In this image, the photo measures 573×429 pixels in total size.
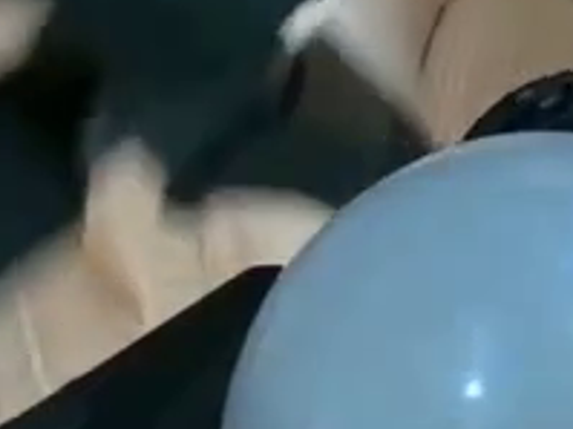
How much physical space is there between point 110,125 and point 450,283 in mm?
93

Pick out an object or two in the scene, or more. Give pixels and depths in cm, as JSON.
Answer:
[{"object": "white lightbulb", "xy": [557, 427], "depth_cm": 7.1}]

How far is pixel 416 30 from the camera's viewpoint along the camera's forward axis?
365 mm

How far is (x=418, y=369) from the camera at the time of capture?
74mm

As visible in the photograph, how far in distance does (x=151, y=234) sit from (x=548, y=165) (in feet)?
1.093

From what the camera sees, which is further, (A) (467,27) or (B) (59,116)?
(A) (467,27)

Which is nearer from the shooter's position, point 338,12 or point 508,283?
point 508,283

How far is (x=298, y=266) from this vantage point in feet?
0.280

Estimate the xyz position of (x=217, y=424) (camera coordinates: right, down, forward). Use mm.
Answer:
(-5, 17, 82)

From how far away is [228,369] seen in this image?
8.4cm

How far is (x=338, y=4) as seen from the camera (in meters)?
0.373

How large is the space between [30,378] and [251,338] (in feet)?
1.172

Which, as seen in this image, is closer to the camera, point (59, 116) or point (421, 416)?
point (421, 416)

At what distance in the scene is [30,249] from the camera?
0.517ft

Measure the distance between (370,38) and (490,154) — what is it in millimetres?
297

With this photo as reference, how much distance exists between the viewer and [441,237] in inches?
3.01

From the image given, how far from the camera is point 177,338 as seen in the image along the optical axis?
0.090 meters

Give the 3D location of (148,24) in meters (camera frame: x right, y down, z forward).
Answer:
(-0.013, -0.018, 0.092)
